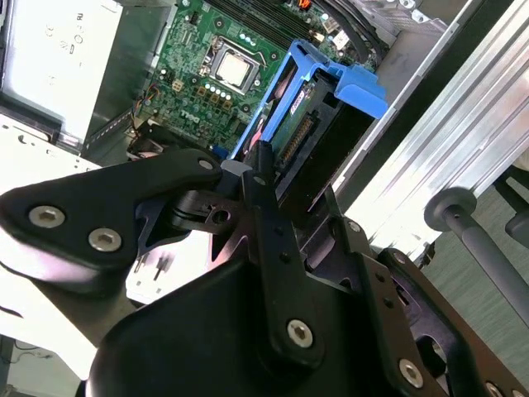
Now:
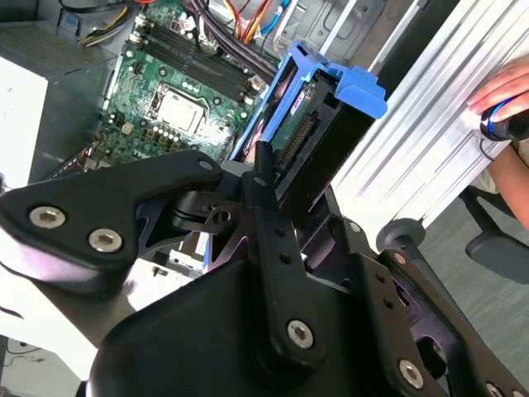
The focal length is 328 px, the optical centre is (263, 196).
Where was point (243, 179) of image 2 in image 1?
on the gripper
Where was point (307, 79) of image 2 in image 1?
moved
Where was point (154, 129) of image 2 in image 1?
[206, 86]
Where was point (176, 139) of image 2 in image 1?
[228, 97]
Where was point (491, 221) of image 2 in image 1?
[524, 202]
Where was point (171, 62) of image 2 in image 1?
[229, 12]
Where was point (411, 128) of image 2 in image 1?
[470, 88]
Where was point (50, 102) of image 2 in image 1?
[120, 35]
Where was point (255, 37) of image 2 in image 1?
out of view
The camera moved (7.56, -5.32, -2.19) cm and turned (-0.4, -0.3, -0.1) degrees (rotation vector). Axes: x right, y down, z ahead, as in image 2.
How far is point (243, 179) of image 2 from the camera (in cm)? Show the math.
Same point in image 1: it moves with the camera, so can't triangulate
Estimated depth ~ 11.5 cm
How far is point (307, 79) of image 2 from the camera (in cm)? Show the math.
Same point in image 1: it moved, so can't triangulate
Estimated depth ~ 14.1 cm
